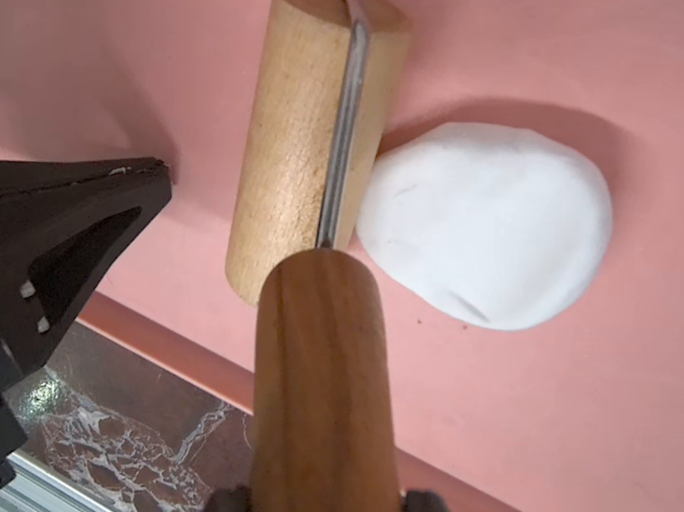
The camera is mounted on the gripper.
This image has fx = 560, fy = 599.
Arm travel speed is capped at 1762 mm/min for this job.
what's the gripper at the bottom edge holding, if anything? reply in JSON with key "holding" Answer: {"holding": "wooden handle of a roller"}
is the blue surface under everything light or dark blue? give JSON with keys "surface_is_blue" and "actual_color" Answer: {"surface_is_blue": false, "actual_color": "pink"}
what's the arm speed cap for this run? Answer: The arm travel speed is capped at 1762 mm/min.
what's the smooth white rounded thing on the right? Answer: a dough-like lump
Of the two, the wooden roller located at (312, 139) and the spot at (360, 454), which one is farther back? Answer: the wooden roller located at (312, 139)
